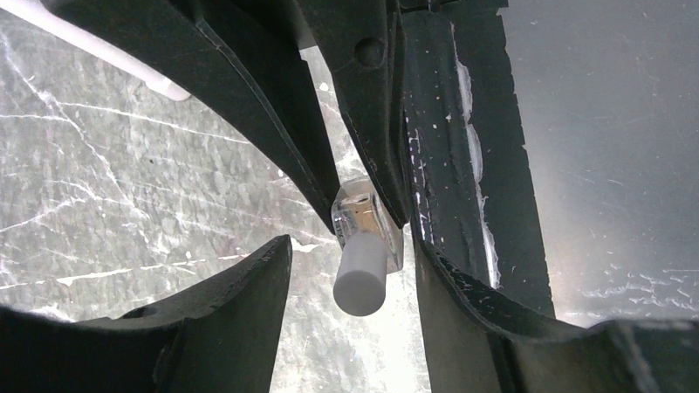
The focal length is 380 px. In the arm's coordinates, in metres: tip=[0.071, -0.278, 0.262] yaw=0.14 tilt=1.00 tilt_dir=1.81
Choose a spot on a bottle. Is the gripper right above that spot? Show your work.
Bottle: at (368, 232)
Where the gripper would land: (353, 246)
Offset right in the image ~ 0.007 m
Offset up in the image ~ 0.005 m
Image right, in the arm's axes = (cos(yaw), sin(yaw)) = (cos(0.14), sin(0.14)) = (0.990, 0.140)
Image up, in the arm's axes = (-sin(yaw), cos(yaw)) = (-0.140, 0.990)
Move = offset right * image right + offset up * image up = 0.007 * (0.990, 0.140) + 0.005 * (-0.140, 0.990) = (0.006, 0.006) m
Target = tip + move = (0.071, -0.278) + (0.006, 0.006) = (0.077, -0.272) m
Length of the move = sqrt(0.006**2 + 0.006**2) = 0.008 m
Lined up (within 0.02 m)? 0.008 < 0.02, so yes
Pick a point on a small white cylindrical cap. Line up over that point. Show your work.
Small white cylindrical cap: at (363, 265)
Where the gripper would land: (353, 246)
Offset right in the image ~ 0.009 m
Offset up in the image ~ -0.005 m
Image right, in the arm's axes = (cos(yaw), sin(yaw)) = (cos(0.14), sin(0.14)) = (0.990, 0.140)
Image up, in the arm's axes = (-sin(yaw), cos(yaw)) = (-0.140, 0.990)
Move = offset right * image right + offset up * image up = 0.009 * (0.990, 0.140) + (-0.005) * (-0.140, 0.990) = (0.010, -0.004) m
Target = tip + move = (0.071, -0.278) + (0.010, -0.004) = (0.081, -0.282) m
Length of the move = sqrt(0.010**2 + (-0.004)**2) = 0.011 m
Lined up before moving (within 0.02 m)? 0.011 < 0.02, so yes
